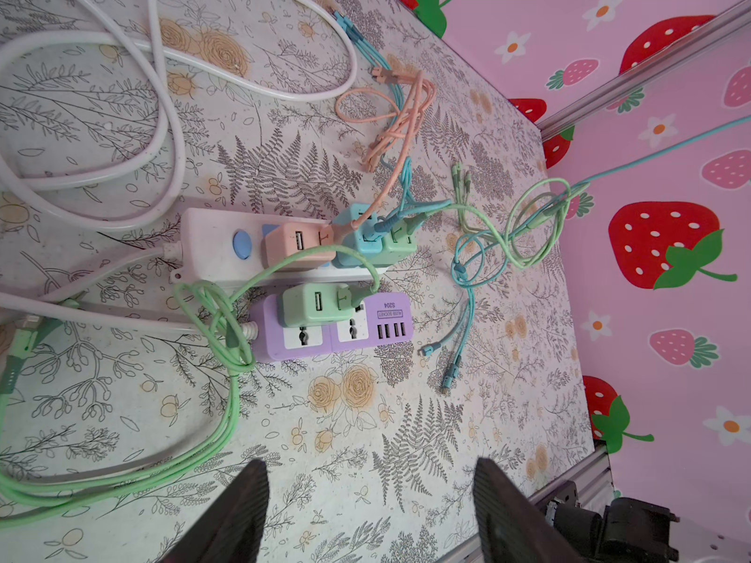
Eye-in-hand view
Does moving the purple power strip @ (381, 323) rightward, as the camera sees it, eat into the gap between it and the white power strip @ (209, 227)?
(1) yes (2) no
-> 2
Suppose wrapping paper unrolled sideways across the frame reached the purple power strip @ (381, 323) first and the white power strip @ (209, 227) second. Which edge, left or right, did it start at?
(1) left (2) right
-> 2
